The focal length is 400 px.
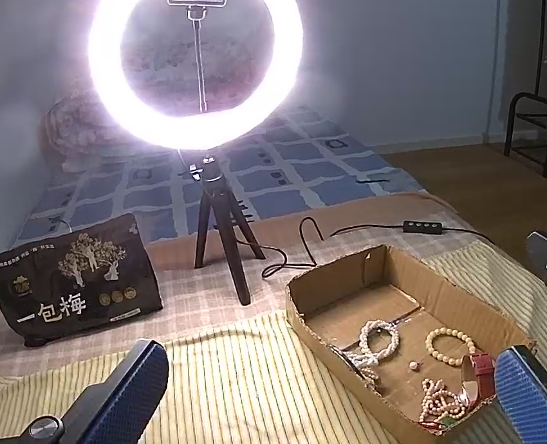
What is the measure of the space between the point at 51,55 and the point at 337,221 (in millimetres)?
1245

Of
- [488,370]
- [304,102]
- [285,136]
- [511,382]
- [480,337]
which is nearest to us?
[511,382]

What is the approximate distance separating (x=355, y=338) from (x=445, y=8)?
1944mm

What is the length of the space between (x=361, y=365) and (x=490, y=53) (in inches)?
85.22

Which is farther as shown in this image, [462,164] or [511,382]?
[462,164]

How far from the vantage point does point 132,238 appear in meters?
0.508

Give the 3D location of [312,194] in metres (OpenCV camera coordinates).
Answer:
(0.087, -0.062, 0.887)

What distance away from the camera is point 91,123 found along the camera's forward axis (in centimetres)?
113.3

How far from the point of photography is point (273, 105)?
500 millimetres

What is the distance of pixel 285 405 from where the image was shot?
1.277 ft

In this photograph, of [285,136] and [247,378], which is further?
[285,136]

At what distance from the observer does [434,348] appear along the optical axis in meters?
0.419

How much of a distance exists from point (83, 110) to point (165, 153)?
0.311m

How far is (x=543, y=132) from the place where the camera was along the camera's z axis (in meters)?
2.125

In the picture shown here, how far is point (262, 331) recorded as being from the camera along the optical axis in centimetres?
49.0

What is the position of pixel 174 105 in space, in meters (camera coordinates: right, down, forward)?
(-0.126, -0.144, 0.471)

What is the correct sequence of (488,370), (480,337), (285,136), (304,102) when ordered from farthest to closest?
(304,102) > (285,136) > (480,337) > (488,370)

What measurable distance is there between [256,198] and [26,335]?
0.572 meters

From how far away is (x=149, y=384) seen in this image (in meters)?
0.099

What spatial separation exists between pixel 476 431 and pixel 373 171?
0.753 meters

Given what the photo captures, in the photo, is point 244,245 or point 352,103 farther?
point 352,103

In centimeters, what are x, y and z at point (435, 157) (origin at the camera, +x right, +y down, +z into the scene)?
(85.4, -34.9, 196.6)

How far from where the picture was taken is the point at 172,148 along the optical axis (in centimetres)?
49.2
